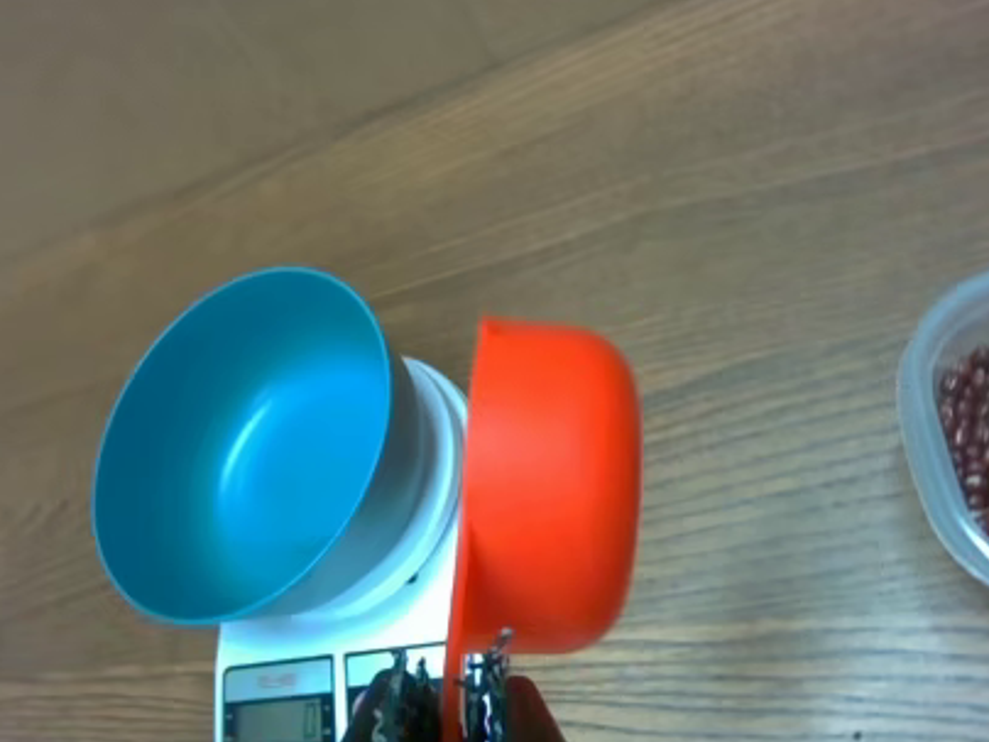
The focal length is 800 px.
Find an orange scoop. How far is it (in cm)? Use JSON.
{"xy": [549, 515], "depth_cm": 10.6}
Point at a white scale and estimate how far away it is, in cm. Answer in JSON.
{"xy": [299, 662], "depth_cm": 38.5}
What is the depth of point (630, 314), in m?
0.407
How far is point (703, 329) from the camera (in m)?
0.385
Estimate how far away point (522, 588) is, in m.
0.108
